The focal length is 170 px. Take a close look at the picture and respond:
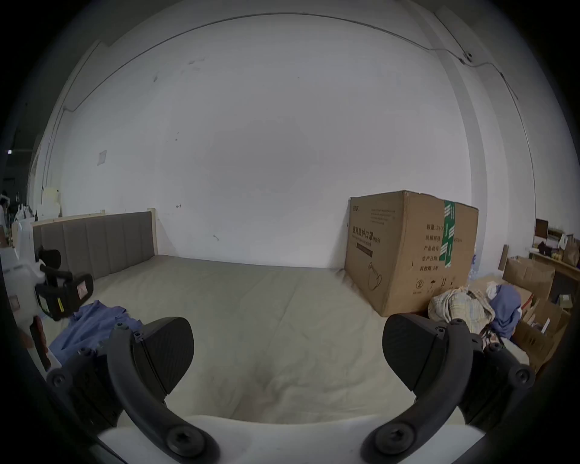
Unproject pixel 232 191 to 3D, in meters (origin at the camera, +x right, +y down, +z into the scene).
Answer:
(-0.395, -0.281, 1.118)

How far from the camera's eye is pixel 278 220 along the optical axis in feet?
3.75

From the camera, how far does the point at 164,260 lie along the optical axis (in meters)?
1.02

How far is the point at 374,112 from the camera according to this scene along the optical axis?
100.1 centimetres

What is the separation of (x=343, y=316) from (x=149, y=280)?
3.156ft

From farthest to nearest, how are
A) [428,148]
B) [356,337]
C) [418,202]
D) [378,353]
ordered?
[428,148] → [418,202] → [356,337] → [378,353]

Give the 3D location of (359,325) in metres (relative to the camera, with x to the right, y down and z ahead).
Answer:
(0.252, 0.334, 0.531)

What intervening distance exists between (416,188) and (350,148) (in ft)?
2.04

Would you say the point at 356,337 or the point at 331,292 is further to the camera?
the point at 331,292

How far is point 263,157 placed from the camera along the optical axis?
1.08 m

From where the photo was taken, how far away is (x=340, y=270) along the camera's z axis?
3.692 ft

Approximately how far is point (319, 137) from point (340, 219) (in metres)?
0.59

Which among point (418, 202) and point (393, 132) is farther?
point (393, 132)

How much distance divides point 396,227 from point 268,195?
0.81 meters

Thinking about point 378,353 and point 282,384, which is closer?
point 282,384

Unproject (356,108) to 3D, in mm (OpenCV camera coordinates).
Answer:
(492, -922, 1005)

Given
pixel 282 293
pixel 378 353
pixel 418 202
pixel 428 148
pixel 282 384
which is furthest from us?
pixel 428 148

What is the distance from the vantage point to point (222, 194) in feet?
3.68

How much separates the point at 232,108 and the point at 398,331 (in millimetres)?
1451

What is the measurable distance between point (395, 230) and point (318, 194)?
0.64 meters

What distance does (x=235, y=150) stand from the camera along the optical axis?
1076 mm

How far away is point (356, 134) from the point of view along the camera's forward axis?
3.410ft

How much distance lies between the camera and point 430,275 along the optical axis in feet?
1.77
